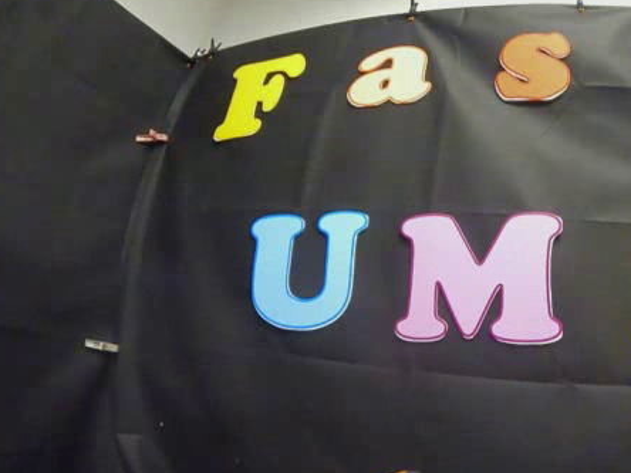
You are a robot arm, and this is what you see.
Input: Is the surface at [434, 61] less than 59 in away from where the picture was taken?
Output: Yes.
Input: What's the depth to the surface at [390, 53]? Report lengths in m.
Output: Roughly 1.280 m.
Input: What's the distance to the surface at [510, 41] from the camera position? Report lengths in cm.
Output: Roughly 110.4 cm.
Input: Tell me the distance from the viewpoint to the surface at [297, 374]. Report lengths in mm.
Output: Roughly 1055 mm.
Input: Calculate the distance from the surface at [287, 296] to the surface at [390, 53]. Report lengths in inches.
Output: Roughly 32.3 in.
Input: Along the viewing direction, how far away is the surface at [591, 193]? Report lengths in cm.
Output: Roughly 83.0 cm.
